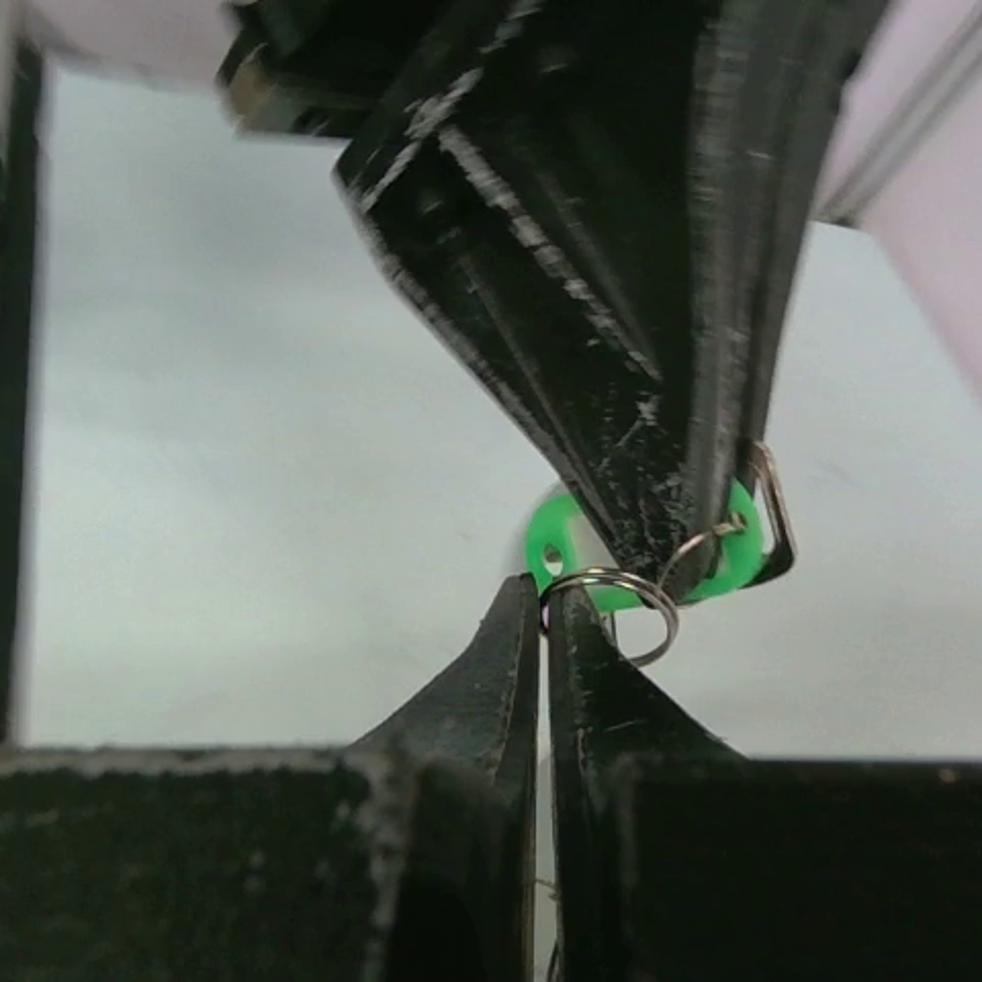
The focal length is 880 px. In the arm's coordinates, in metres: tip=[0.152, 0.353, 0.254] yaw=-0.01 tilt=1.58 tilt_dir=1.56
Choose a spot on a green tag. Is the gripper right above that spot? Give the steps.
Green tag: pixel (555, 516)
Going straight down, the gripper lands at: (268, 923)
Offset right in the image ≈ 0.000 m
Offset up in the image ≈ 0.012 m
Image right, in the arm's axes = (cos(yaw), sin(yaw)) = (cos(-0.01), sin(-0.01)) = (1.000, -0.010)
Image up, in the arm's axes = (-sin(yaw), cos(yaw)) = (0.010, 1.000)
Move = offset right × image right + offset up × image up = 0.000 × (1.000, -0.010) + 0.012 × (0.010, 1.000) = (0.000, 0.012) m
Target = tip + move = (0.152, 0.353) + (0.000, 0.012) = (0.152, 0.365) m
Distance to move = √(0.000² + 0.012²) = 0.012 m
Lined up (within 0.02 m)? 0.012 < 0.02, so yes
